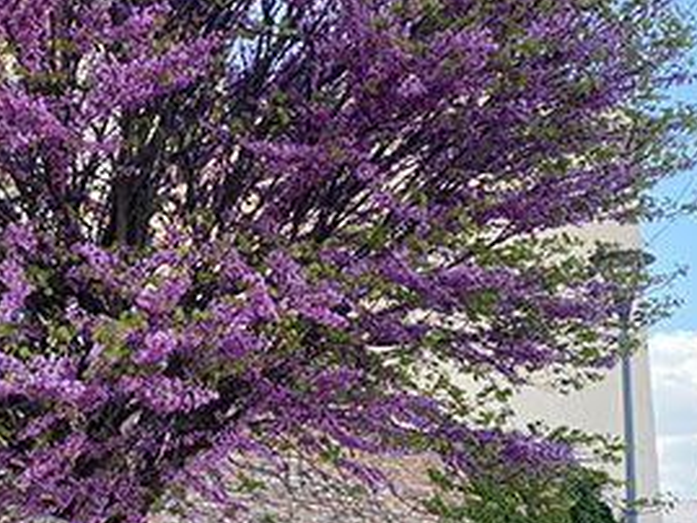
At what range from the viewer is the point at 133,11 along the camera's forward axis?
562 centimetres

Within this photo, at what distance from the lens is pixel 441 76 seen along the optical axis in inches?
221

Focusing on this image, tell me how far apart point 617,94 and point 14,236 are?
328cm

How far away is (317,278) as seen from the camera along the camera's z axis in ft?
18.1

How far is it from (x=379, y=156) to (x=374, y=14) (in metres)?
1.05

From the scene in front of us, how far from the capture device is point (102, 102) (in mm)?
5176

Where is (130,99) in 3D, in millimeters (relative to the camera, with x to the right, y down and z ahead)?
(-995, -743, 5257)

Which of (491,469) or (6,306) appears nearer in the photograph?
(6,306)

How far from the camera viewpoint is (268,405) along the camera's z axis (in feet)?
18.5

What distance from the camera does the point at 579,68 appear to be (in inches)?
247

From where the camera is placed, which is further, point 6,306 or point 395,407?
point 395,407

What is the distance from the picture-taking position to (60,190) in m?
5.68

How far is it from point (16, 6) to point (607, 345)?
160 inches

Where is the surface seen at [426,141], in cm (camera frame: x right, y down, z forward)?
(40, -63, 620)

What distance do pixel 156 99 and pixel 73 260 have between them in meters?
1.10

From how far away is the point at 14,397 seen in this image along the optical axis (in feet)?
19.4

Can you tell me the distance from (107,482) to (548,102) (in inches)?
117

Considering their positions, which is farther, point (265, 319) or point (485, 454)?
point (485, 454)

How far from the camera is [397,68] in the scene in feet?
18.3

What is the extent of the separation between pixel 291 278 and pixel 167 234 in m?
0.93

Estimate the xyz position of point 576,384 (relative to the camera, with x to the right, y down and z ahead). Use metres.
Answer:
(1.32, 0.72, 7.12)
